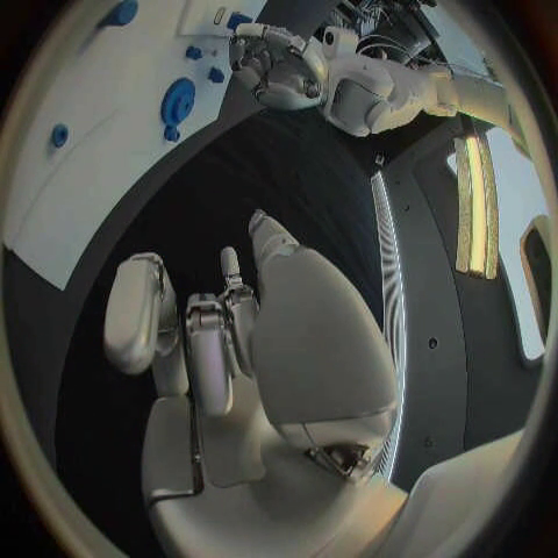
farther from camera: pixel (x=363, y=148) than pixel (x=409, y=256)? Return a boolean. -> True
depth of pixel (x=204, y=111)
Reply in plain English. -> In camera coordinates, pixel (x=204, y=111) has a depth of 0.22m.
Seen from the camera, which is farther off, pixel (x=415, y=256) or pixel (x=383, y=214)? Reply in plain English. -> When pixel (x=415, y=256) and pixel (x=383, y=214) are compared by camera distance, the farther is pixel (x=383, y=214).
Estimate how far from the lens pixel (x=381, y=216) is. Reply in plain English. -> Along the camera's viewing axis, pixel (x=381, y=216) is 1.88m out.
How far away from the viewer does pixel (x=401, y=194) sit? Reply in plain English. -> In camera coordinates, pixel (x=401, y=194) has a depth of 1.66m.
